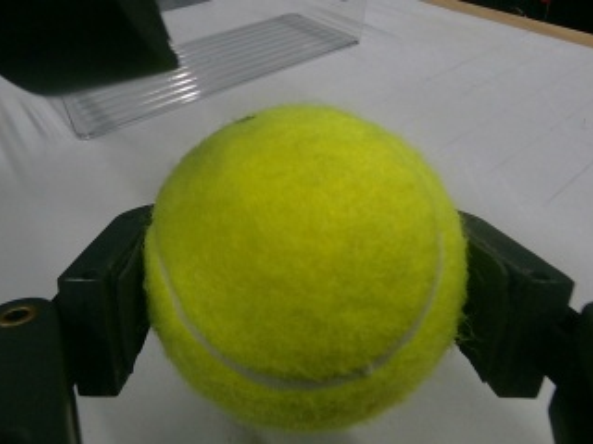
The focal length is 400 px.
Between the spot at x=432, y=380 and the tennis ball at x=304, y=269, which is at greater depth?
The spot at x=432, y=380
Is the spot at x=134, y=383 less than 87 mm out from the lens?
No
Given 400 mm, is the spot at x=291, y=74 nearer the camera than that?
Yes
Please tell me the depth of the spot at x=52, y=320 as seen from the camera. [mm]
Approximately 58 mm
In this picture, how far from the camera is the spot at x=65, y=261? [mm]
Approximately 165 mm
distance the spot at x=65, y=261 and the tennis ball at x=304, y=269
[mm]
Approximately 154 mm
